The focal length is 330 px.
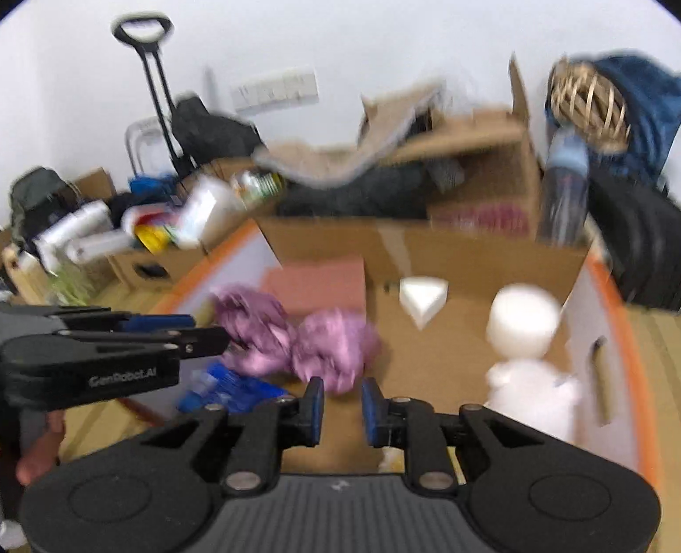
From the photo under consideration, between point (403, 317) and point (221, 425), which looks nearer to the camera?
point (221, 425)

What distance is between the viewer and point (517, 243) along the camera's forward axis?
0.811 feet

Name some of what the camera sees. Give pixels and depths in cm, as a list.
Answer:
- white foam wedge (424,300): 27.2 cm
- cloth (302,339): 22.3 cm

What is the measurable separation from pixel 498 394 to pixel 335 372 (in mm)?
105

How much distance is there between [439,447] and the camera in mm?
66

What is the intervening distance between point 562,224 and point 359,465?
37.6 centimetres

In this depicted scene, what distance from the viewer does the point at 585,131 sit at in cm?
48.3

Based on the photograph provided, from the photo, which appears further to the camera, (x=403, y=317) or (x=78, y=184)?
(x=78, y=184)

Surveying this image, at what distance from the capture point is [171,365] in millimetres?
134

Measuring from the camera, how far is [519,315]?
0.225 metres

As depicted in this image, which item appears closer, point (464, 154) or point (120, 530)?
point (120, 530)

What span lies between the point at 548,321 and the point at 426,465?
210 mm

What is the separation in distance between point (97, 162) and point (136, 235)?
1094mm

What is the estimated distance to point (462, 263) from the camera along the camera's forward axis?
0.898 ft

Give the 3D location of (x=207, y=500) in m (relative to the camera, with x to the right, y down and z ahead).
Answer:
(-0.024, 0.039, 0.044)

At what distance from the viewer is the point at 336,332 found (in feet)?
0.702

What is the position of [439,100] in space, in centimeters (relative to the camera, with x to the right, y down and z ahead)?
(16.8, -31.0, 49.2)

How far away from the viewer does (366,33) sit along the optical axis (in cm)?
64.2
